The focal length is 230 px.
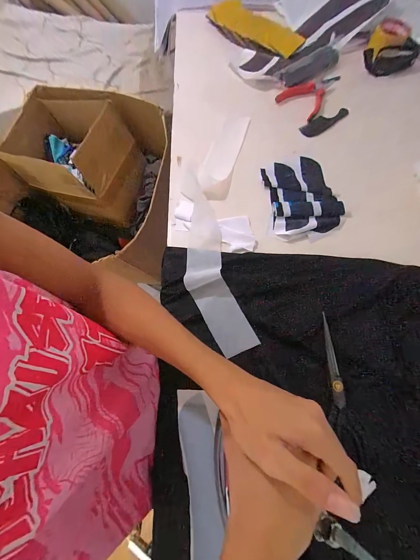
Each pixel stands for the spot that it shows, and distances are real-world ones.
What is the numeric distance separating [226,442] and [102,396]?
0.144 metres

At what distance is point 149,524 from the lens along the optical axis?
1013mm

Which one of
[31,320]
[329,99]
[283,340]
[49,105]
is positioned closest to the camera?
[31,320]

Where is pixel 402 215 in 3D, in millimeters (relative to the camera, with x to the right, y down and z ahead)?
(449, -152, 548)

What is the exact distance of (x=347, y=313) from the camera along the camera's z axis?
1.389ft

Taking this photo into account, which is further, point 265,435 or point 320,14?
point 320,14

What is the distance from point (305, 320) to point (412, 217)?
1.260ft

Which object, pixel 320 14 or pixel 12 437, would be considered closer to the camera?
pixel 12 437

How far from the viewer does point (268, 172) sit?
0.528 meters

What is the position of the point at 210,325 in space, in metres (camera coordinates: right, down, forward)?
(0.002, 0.083, 0.430)

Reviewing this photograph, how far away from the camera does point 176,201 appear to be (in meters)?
0.495

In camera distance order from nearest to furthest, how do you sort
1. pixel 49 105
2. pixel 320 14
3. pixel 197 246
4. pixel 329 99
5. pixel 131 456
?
pixel 131 456 < pixel 197 246 < pixel 329 99 < pixel 320 14 < pixel 49 105

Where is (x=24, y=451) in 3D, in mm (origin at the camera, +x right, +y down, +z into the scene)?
(-130, 120, 164)

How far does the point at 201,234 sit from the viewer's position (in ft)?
1.535

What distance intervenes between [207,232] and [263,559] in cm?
43.0

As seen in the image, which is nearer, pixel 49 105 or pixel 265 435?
pixel 265 435

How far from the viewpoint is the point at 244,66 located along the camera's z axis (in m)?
0.664

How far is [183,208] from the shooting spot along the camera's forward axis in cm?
48.9

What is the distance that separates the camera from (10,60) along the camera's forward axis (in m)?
1.289

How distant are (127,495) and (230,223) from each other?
17.50 inches

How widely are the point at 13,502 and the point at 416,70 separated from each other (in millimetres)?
1160

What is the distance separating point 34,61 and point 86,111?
806 mm

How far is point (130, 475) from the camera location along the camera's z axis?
295mm
